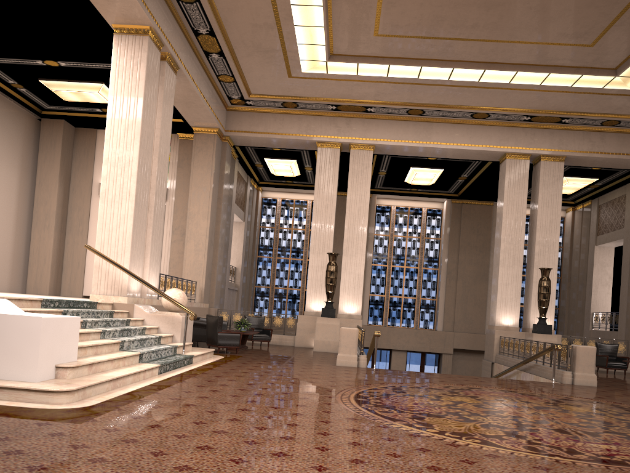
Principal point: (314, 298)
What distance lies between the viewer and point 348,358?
37.1 ft

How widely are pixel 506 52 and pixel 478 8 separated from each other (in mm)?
2033

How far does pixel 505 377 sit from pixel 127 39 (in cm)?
1224

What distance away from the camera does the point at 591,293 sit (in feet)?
68.8

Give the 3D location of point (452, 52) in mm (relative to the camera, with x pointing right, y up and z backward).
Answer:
(3245, 5817, -12792)

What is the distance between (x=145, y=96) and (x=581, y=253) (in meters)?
18.4

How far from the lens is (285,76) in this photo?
47.7 feet

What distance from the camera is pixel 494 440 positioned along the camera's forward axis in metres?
5.14

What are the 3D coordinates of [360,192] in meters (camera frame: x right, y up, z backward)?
(1.41, 3.28, -16.72)

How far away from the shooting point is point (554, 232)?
1640cm

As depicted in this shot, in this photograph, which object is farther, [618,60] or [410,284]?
[410,284]

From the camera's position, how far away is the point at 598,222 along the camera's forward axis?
68.7ft

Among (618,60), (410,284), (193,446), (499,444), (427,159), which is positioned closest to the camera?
(193,446)

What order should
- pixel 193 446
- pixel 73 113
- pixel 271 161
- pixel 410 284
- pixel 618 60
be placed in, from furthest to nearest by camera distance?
pixel 410 284 > pixel 271 161 > pixel 73 113 > pixel 618 60 > pixel 193 446

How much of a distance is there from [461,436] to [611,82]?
1217 cm

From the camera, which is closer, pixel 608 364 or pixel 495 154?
pixel 608 364

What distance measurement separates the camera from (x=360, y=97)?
15556 mm

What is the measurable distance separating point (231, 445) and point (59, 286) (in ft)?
48.8

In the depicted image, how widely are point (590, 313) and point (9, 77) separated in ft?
68.1

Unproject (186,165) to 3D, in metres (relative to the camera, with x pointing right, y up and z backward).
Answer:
(-4.03, 4.19, -17.02)

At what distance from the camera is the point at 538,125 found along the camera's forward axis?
16.3 m

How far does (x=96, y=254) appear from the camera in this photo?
385 inches
